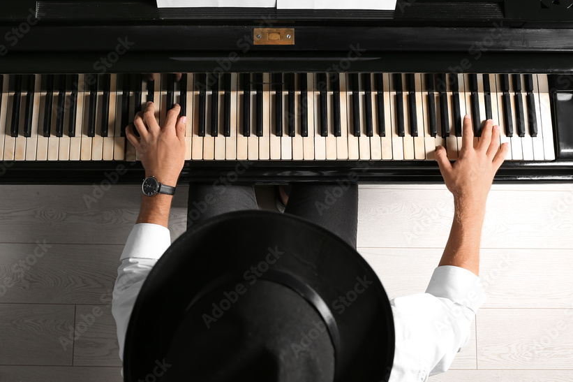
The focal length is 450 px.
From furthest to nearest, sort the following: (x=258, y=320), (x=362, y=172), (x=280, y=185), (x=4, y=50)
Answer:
(x=280, y=185) → (x=362, y=172) → (x=4, y=50) → (x=258, y=320)

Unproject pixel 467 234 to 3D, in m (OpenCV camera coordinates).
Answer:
(0.48, 0.12, 1.22)

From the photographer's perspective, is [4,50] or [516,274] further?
[516,274]

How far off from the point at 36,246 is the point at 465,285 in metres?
1.56

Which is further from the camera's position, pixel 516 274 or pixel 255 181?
pixel 516 274

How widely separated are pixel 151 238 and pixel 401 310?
64cm

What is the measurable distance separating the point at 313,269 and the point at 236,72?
617 millimetres

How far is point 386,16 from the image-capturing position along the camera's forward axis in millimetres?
1137

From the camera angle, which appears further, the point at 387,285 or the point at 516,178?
the point at 387,285

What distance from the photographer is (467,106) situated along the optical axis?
4.27ft

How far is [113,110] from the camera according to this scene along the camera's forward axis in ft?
4.14

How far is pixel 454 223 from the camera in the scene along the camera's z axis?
4.12ft

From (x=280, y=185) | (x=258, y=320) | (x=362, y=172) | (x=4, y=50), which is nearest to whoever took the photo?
(x=258, y=320)

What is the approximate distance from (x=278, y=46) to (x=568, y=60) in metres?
0.73

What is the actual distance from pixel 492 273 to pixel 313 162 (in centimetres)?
99

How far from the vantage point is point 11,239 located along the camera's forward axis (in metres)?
1.76

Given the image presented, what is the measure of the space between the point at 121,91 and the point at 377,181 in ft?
2.60

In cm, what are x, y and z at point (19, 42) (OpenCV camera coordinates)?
(-66, -36, 111)

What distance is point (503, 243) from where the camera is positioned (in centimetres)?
182

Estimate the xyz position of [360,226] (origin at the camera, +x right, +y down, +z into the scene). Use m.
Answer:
(0.29, 0.14, 1.82)

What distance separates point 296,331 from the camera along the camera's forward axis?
68 centimetres

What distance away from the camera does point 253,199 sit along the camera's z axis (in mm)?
1510

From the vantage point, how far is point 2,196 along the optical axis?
1777mm
